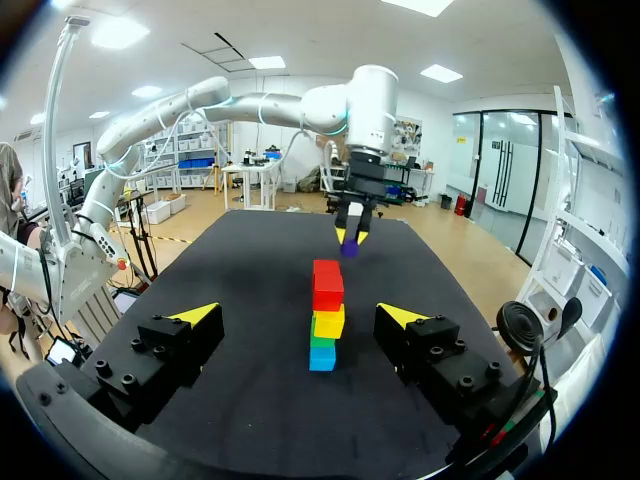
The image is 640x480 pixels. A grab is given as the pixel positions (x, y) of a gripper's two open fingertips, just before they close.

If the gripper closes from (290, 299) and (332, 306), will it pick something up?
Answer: No

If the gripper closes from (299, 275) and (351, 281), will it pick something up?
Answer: Yes

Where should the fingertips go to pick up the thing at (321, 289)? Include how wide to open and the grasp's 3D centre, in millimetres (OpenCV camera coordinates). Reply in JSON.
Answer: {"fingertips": [[303, 296], [347, 297]], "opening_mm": 52, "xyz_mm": [23, 76, 240]}

